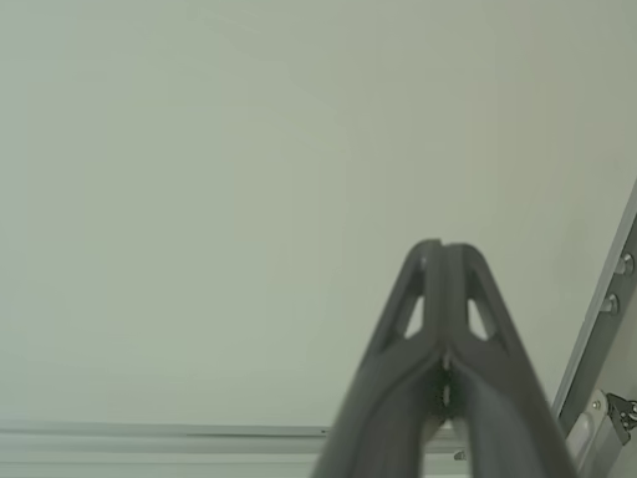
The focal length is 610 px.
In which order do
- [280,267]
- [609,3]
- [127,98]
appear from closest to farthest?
[609,3], [127,98], [280,267]

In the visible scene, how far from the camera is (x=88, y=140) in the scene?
0.828 metres

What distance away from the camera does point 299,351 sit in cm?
103.2

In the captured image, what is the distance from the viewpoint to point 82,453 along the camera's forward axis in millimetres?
1137

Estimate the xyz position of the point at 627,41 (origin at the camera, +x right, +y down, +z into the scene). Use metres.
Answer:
(0.384, -0.247, 0.700)

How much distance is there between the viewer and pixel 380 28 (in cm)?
71.6

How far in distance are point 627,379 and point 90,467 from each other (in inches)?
35.66

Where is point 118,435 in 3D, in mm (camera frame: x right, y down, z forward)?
(-339, 339, 1147)

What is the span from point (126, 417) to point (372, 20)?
809 mm

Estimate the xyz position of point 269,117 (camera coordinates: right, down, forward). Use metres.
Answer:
(-0.060, -0.156, 0.795)

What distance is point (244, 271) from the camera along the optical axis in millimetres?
941

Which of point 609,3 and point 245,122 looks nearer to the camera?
point 609,3

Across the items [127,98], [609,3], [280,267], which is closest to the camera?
[609,3]

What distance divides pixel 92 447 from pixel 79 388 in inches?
4.62

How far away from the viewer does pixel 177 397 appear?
1105 millimetres

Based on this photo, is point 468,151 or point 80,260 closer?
point 468,151

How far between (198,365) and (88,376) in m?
0.180

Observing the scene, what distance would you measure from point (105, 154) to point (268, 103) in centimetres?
22.5

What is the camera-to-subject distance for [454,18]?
0.703 m

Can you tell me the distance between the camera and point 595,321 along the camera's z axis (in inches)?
41.62

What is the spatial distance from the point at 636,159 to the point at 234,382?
736 mm

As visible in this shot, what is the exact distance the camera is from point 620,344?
990 millimetres

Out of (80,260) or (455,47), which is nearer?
(455,47)
